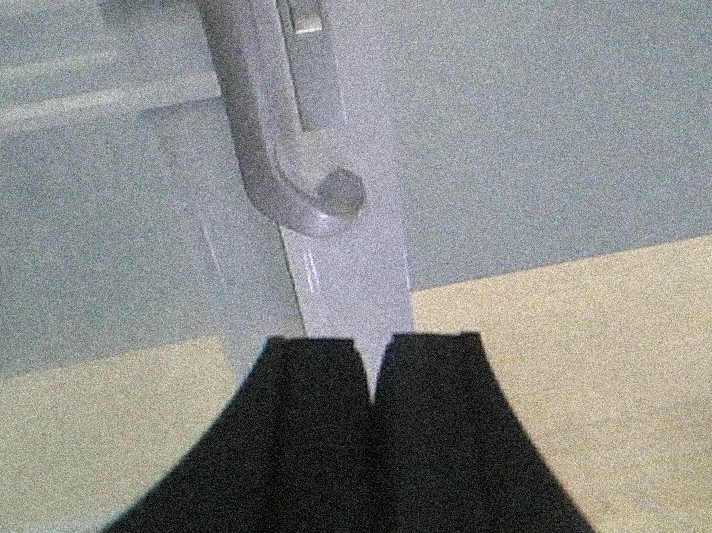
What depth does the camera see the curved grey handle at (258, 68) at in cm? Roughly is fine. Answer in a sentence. Relative to the camera, the curved grey handle at (258, 68) sits at a depth of 38 cm.
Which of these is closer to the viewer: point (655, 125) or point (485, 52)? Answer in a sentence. Weighing point (655, 125) against point (485, 52) for camera distance, the nearer is point (655, 125).
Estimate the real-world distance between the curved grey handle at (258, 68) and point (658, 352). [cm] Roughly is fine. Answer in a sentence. The straight-line distance between the curved grey handle at (258, 68) and point (658, 352) is 105 cm.
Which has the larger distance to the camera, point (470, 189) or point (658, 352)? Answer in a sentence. Of point (470, 189) and point (658, 352), the one sitting further away is point (470, 189).
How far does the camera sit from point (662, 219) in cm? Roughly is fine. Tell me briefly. The distance from the camera to point (662, 219) is 151 cm.
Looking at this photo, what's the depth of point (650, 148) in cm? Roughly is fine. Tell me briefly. From the lens, point (650, 148) is about 166 cm away.
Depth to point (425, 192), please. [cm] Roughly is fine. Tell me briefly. The distance between the lens and point (425, 192) is 166 cm.
